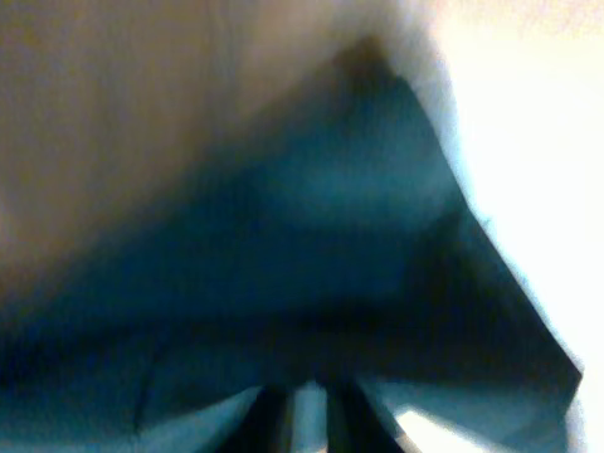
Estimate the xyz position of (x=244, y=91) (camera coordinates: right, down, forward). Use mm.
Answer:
(-10, -25, 75)

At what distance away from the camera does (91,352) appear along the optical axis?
10.1cm

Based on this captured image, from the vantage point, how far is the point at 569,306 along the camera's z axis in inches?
4.44

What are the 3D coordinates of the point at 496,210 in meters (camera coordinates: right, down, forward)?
(0.045, -0.004, 0.093)

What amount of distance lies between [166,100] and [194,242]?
0.031 metres

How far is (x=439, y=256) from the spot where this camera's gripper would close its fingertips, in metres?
0.041

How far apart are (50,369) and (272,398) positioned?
0.219 feet

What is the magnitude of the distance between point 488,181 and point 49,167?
0.295ft

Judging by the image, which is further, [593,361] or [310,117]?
[593,361]

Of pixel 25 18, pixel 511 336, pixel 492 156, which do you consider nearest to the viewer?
pixel 25 18

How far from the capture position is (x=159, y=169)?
8.1cm

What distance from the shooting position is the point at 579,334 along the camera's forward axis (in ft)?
0.392

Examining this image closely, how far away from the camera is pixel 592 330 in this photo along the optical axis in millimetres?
120

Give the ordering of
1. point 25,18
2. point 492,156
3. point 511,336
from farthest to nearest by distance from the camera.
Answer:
1. point 511,336
2. point 492,156
3. point 25,18

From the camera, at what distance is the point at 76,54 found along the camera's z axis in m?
0.069

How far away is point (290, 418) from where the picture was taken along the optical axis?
0.205ft

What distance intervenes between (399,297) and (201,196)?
0.054 m

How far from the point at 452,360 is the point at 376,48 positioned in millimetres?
81

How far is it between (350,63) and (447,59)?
18mm

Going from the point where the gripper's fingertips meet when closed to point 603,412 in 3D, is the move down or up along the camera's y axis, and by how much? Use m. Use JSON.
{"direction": "down", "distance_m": 0.033}

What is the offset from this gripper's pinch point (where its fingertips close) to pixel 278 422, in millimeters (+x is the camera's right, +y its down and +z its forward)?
(-6, -5, -35)

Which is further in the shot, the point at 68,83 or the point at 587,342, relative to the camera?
the point at 587,342

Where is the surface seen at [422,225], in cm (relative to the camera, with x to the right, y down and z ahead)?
(2.8, 0.0, 9.3)

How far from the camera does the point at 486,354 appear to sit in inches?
4.31

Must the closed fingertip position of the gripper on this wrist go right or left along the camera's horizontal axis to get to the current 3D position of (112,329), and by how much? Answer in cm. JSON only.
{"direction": "left", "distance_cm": 4.8}

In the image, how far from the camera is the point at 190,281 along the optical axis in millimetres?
95

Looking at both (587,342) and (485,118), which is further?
(587,342)
